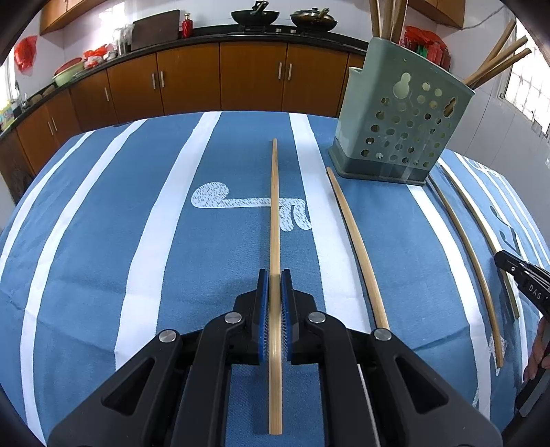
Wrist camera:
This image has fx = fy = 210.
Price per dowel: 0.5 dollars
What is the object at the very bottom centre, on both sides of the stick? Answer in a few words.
A black robotic gripper
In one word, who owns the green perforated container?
Unknown
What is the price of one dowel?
One dowel costs 0.5 dollars.
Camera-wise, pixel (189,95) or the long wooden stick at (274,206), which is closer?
Should be the long wooden stick at (274,206).
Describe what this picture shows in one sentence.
A black gripper is over a wooden stick on a blue and white striped cloth, with more sticks and a green perforated holder nearby and kitchen cabinets behind.
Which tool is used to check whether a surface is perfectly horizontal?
A spirit level is used to check whether a surface is horizontal.
